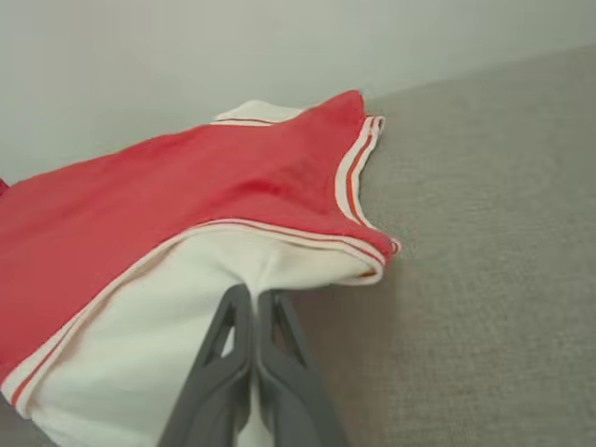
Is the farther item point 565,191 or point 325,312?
point 565,191

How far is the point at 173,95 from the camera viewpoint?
573 mm

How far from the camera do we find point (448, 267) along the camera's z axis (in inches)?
9.15

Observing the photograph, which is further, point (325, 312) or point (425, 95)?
point (425, 95)

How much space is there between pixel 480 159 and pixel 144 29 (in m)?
0.409

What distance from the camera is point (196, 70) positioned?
0.556m

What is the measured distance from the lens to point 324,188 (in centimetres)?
29.5

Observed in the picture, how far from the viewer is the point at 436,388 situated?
0.606 ft

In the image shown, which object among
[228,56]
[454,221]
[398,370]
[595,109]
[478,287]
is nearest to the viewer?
[398,370]

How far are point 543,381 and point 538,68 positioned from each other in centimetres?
30.0

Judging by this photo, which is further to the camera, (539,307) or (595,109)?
(595,109)

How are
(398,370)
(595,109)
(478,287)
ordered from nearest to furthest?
(398,370)
(478,287)
(595,109)

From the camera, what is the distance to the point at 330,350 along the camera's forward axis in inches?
8.22

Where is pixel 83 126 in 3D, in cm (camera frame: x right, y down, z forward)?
(-27.6, -12.4, 59.0)

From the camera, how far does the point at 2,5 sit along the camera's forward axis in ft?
1.670

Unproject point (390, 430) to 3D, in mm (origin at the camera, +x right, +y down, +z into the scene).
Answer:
(38, 83, 176)

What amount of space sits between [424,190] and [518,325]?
109 mm

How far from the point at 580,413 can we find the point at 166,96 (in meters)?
0.536

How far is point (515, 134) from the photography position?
0.313 metres

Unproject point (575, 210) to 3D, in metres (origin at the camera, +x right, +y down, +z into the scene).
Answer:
(0.144, -0.006, 0.246)

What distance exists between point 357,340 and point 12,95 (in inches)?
22.10

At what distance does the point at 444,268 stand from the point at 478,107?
175 mm

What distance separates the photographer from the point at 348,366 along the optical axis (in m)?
0.200
